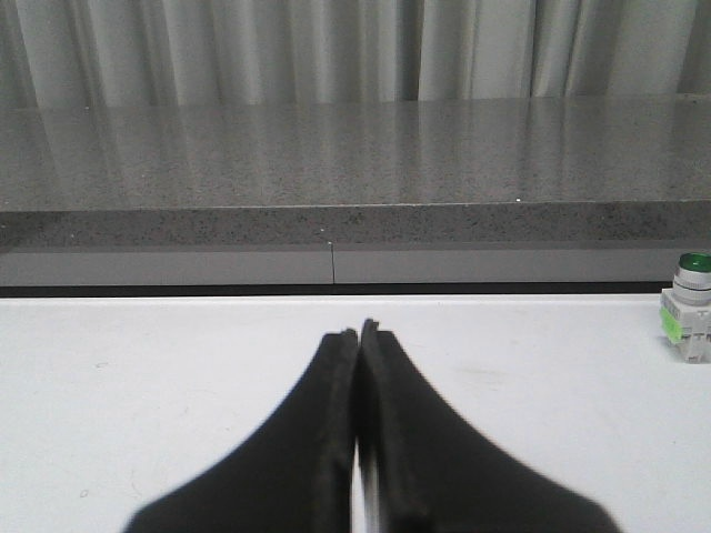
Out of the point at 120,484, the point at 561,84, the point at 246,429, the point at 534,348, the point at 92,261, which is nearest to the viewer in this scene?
the point at 120,484

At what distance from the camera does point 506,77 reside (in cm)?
106.3

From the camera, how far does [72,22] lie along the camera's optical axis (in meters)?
1.12

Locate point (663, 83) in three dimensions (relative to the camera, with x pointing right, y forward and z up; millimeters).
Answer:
(608, 1087, 313)

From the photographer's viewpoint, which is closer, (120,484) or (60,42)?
(120,484)

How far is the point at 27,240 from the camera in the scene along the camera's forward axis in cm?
53.9

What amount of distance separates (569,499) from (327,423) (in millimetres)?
35

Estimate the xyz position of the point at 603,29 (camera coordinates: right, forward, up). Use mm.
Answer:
(476, 1058, 409)

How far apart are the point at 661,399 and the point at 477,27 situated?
0.84 m

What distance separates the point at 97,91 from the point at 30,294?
734 mm

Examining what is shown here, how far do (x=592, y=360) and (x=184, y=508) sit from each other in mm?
430

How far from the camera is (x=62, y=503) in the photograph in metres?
0.32

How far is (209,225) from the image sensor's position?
0.52 metres

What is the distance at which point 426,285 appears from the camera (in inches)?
21.67

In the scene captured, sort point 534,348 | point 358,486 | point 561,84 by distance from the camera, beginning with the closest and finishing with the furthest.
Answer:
1. point 358,486
2. point 534,348
3. point 561,84

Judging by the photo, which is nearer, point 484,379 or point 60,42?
point 484,379

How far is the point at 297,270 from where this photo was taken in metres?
0.55

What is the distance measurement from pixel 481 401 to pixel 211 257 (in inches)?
11.62

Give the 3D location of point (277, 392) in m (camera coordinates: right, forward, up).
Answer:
(-0.060, 0.412, -0.114)

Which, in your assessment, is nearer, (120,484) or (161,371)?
(120,484)

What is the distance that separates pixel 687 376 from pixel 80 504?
42.1cm

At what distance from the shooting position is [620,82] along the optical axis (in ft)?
3.66

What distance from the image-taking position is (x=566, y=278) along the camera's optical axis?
1.760 ft
